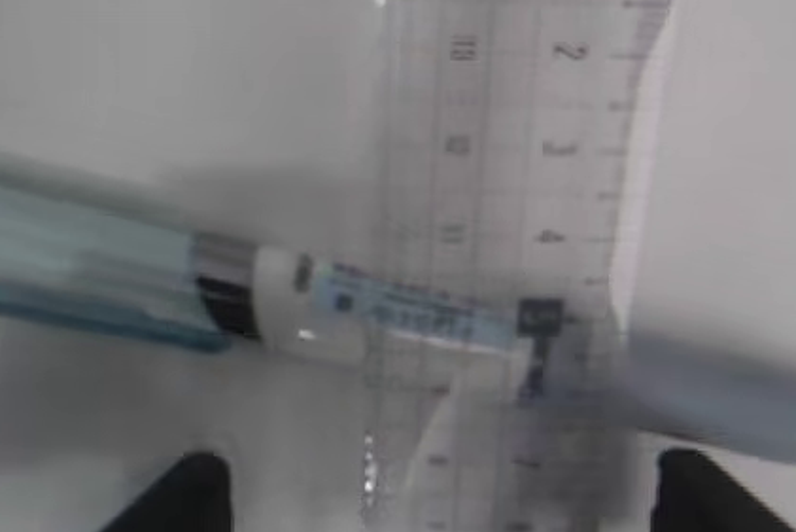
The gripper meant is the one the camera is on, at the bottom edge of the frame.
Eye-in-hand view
right of the claw: the blue pen at <258, 286>? True or false?
Answer: false
Give the depth of the blue pen at <258, 286> relative to the camera.
Answer: The camera is 10.5 cm from the blue pen at <258, 286>.
Could you tell me the side and height adjustment to line the gripper up with the ruler at <520, 192>?
Answer: Move 0.8 cm right and 4.4 cm up to align with the ruler at <520, 192>.
up or down, end-effector frame, gripper line to the blue pen at <258, 286>, how far
Answer: Move 3.4 cm up.
